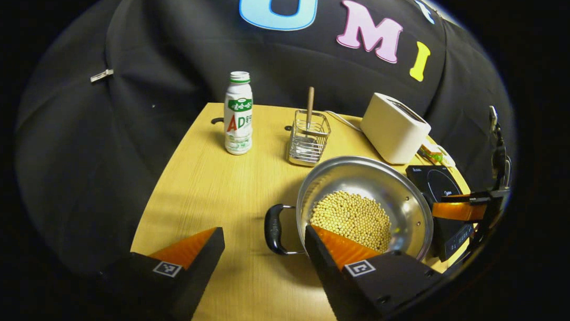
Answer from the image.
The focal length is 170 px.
- If this shot were printed on clear film and looked at from the front, would the white plastic bottle at x=238, y=114 appear on the right or left of the boxy cream toaster at x=393, y=127?
- left
- If you removed whichever of the white plastic bottle at x=238, y=114 or the boxy cream toaster at x=393, y=127 is further left in the image, which would remain?
- the boxy cream toaster
